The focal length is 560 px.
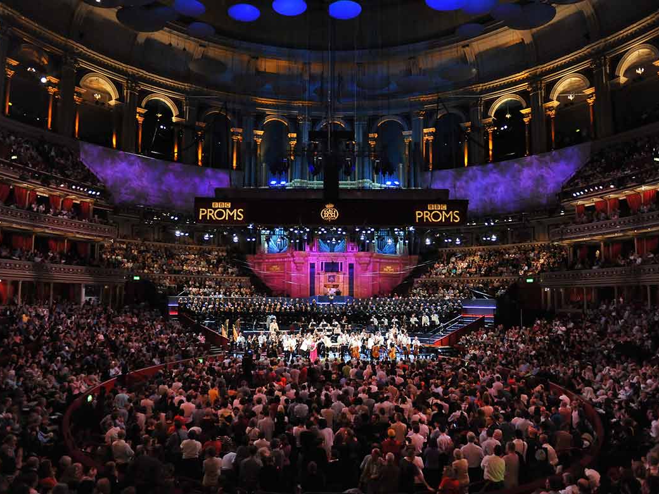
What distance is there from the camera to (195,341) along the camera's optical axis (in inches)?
1213

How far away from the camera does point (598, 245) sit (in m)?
38.1

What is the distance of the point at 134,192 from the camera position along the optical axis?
43.5 metres

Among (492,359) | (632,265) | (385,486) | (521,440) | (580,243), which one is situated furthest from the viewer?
(580,243)

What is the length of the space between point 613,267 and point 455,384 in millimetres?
19727

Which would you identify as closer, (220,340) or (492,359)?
(492,359)

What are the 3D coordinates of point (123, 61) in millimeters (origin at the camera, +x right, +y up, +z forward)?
(-15988, 14407, 43128)

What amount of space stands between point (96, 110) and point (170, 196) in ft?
29.5

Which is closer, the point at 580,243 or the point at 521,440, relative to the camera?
the point at 521,440

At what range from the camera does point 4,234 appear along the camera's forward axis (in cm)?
3348

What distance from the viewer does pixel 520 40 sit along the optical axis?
145 feet

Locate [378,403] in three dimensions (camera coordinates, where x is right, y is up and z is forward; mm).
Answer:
(1194, -3819, 13596)

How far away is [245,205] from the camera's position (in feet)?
102

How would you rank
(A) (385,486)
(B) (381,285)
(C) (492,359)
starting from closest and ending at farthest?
(A) (385,486) < (C) (492,359) < (B) (381,285)

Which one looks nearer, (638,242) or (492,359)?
(492,359)

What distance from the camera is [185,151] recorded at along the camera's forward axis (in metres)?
47.5

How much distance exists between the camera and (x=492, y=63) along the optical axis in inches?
1821

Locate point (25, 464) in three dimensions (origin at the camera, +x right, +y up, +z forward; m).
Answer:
(-4.73, -3.38, 8.60)

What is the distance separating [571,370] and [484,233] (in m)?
25.5

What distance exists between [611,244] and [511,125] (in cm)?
1450

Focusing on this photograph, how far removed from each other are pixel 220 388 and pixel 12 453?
6283 millimetres

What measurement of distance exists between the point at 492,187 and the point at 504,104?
7453 millimetres

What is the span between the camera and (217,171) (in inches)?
1886
